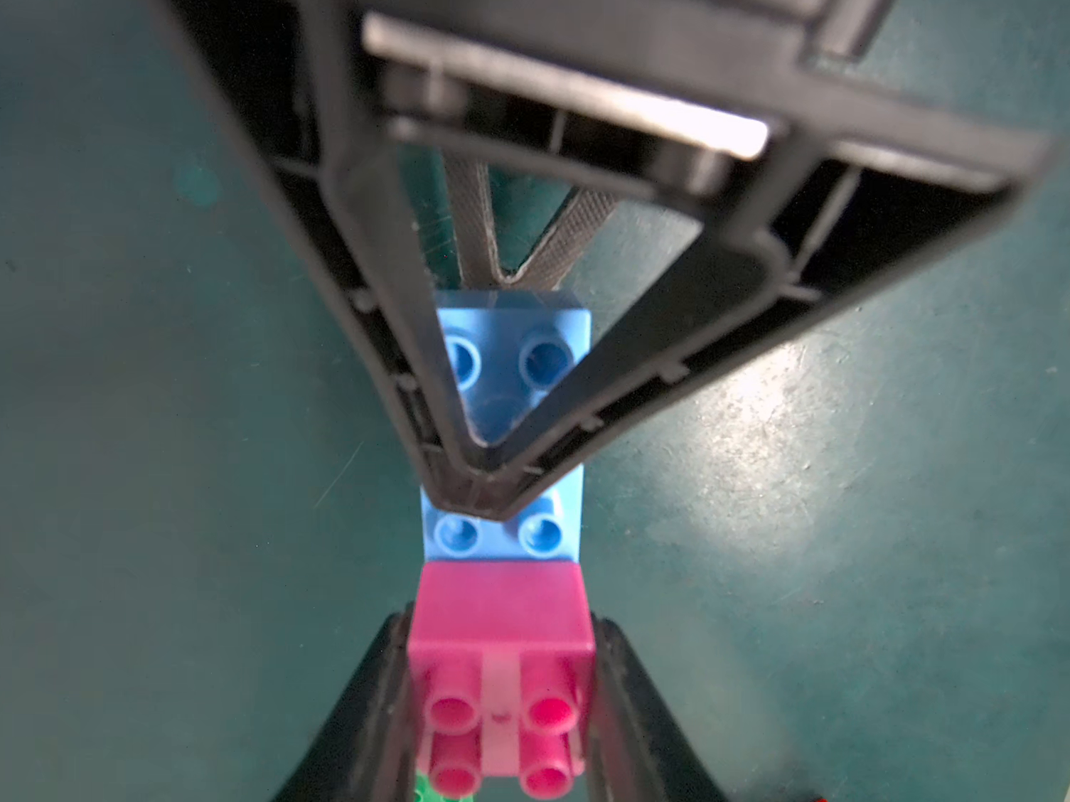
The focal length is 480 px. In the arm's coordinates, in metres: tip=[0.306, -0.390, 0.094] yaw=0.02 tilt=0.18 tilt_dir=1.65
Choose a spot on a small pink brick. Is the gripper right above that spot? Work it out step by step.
Small pink brick: at (499, 601)
Spot straight below the gripper: (508, 648)
Offset right in the picture ≈ -0.002 m
Offset up in the picture ≈ 0.015 m
Picture right, in the arm's axes = (cos(yaw), sin(yaw)) = (cos(0.02), sin(0.02)) = (1.000, 0.020)
Picture up, in the arm's axes = (-sin(yaw), cos(yaw)) = (-0.020, 1.000)
Move = offset right × picture right + offset up × picture up = -0.002 × (1.000, 0.020) + 0.015 × (-0.020, 1.000) = (-0.002, 0.015) m
Goal = tip + move = (0.306, -0.390) + (-0.002, 0.015) = (0.304, -0.375) m
Length of the move = √((-0.002)² + 0.015²) = 0.015 m
Lined up (within 0.02 m)? 0.015 < 0.02, so yes
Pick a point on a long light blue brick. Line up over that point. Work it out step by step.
Long light blue brick: at (499, 365)
Spot straight below the gripper: (508, 648)
Offset right in the picture ≈ -0.002 m
Offset up in the picture ≈ 0.052 m
Picture right, in the arm's axes = (cos(yaw), sin(yaw)) = (cos(0.02), sin(0.02)) = (1.000, 0.020)
Picture up, in the arm's axes = (-sin(yaw), cos(yaw)) = (-0.020, 1.000)
Move = offset right × picture right + offset up × picture up = -0.002 × (1.000, 0.020) + 0.052 × (-0.020, 1.000) = (-0.003, 0.052) m
Goal = tip + move = (0.306, -0.390) + (-0.003, 0.052) = (0.303, -0.338) m
Length of the move = √((-0.003)² + 0.052²) = 0.052 m
Lined up before moving (within 0.02 m)? 0.052 ≥ 0.02, so no
